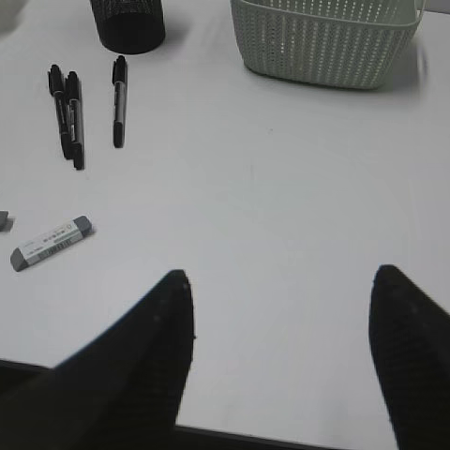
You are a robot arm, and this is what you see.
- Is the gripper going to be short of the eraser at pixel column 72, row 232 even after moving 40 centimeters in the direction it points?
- No.
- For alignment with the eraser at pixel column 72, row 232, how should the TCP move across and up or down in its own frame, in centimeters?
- Left by 16.5 centimeters, down by 9.7 centimeters.
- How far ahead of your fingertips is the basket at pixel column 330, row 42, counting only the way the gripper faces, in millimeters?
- 392 millimeters.
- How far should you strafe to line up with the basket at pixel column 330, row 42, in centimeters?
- Right by 5.3 centimeters.
